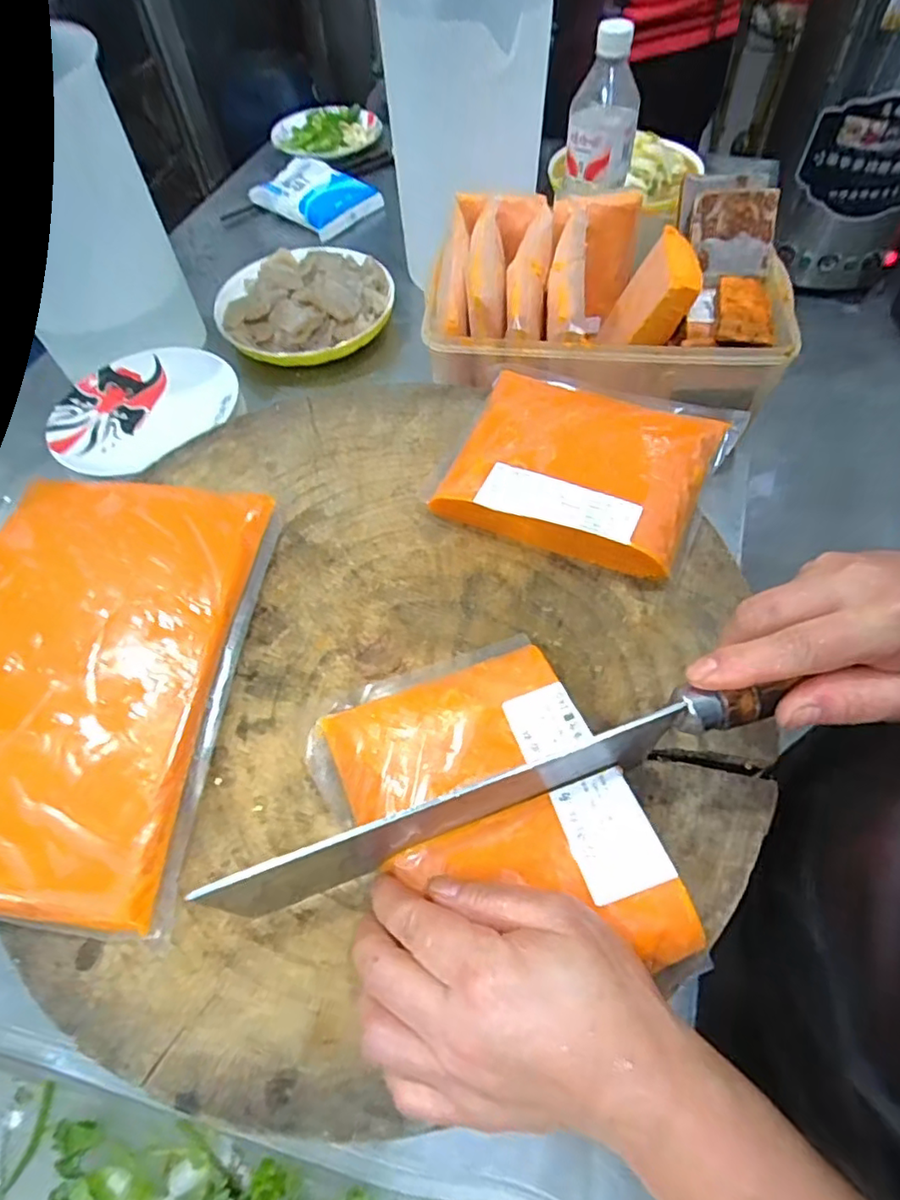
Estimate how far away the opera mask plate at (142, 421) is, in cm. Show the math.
Endpoints: (54, 460), (223, 359)
True size ≈ 18.8 cm
Size in pixels = √((223 − 54)² + (460 − 359)²) = 197 px
Focal length ≈ 590 px
Distance = focal length × true size ÷ size in pixels = 590 × 18.8 ÷ 197 = 56.3 cm
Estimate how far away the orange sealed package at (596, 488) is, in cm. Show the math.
Endpoints: (465, 441), (697, 506)
True size ≈ 16.7 cm
Size in pixels = √((697 − 465)² + (506 − 441)²) = 241 px
Distance = focal length × true size ÷ size in pixels = 590 × 16.7 ÷ 241 = 40.9 cm
